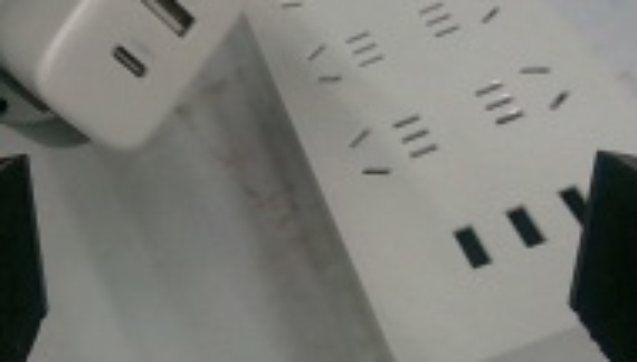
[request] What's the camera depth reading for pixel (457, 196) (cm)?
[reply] 20
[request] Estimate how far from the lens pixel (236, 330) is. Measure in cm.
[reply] 22
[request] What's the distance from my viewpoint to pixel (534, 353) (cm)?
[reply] 17
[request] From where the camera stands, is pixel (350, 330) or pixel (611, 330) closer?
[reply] pixel (611, 330)
